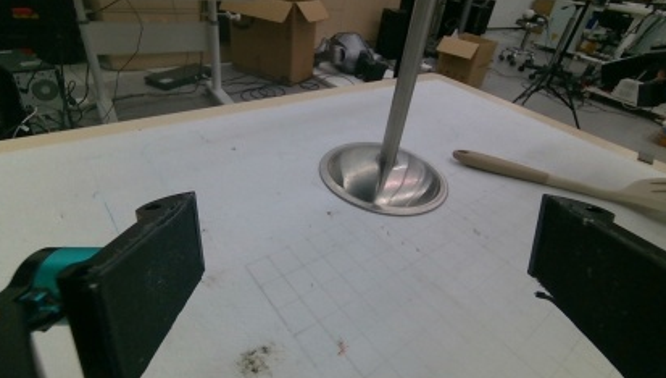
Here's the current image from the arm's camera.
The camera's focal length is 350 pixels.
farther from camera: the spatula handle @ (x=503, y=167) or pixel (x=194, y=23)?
Pixel (x=194, y=23)

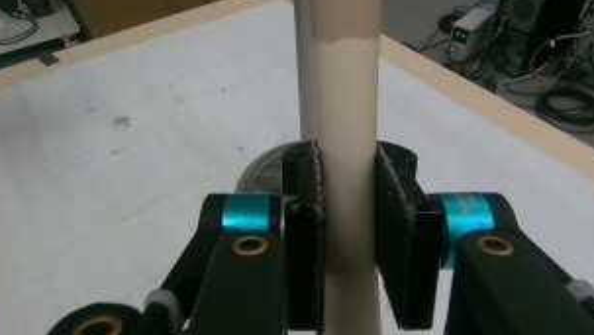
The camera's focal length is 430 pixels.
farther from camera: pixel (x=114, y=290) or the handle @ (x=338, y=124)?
Pixel (x=114, y=290)

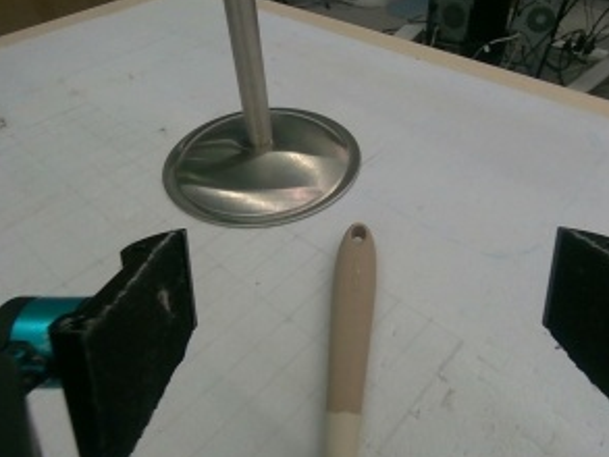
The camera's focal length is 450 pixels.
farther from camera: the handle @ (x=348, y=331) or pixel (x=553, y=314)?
The handle @ (x=348, y=331)

